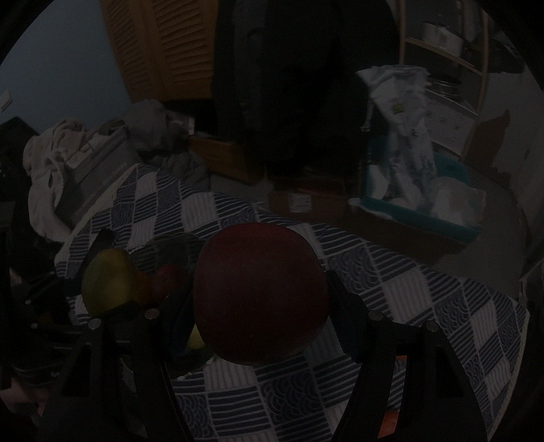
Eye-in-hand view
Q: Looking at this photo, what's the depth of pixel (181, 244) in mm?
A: Roughly 376 millimeters.
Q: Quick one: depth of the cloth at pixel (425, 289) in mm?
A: Roughly 245 millimeters.
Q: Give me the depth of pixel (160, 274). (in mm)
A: Roughly 280 millimeters.
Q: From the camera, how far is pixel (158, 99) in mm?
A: Roughly 777 millimeters.
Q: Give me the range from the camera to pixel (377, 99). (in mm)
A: Roughly 326 millimeters.
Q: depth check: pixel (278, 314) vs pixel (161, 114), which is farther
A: Pixel (161, 114).
